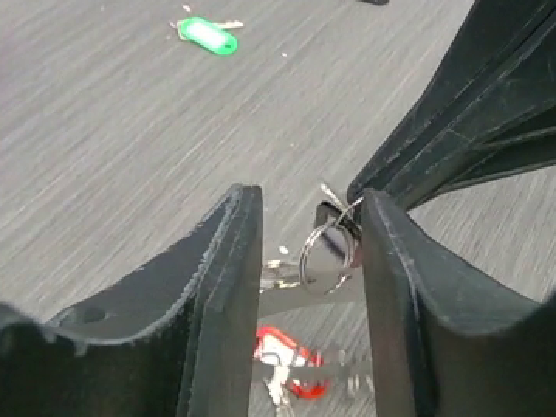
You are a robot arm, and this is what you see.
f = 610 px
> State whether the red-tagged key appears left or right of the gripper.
Left!
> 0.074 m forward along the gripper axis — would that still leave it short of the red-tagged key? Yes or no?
No
